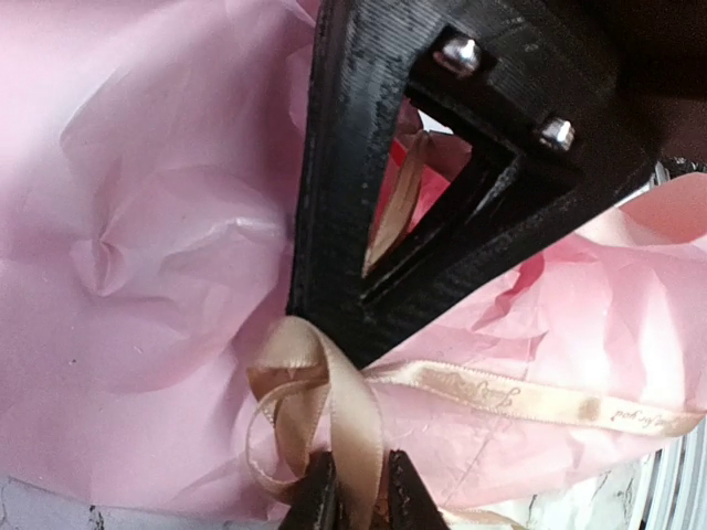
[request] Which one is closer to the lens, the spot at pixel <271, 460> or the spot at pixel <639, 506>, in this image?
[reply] The spot at pixel <271, 460>
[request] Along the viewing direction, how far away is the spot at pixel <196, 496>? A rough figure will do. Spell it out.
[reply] Eight centimetres
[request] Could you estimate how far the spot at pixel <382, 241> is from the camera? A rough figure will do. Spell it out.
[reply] Eight centimetres
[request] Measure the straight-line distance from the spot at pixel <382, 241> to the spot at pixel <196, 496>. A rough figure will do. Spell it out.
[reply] Eight centimetres
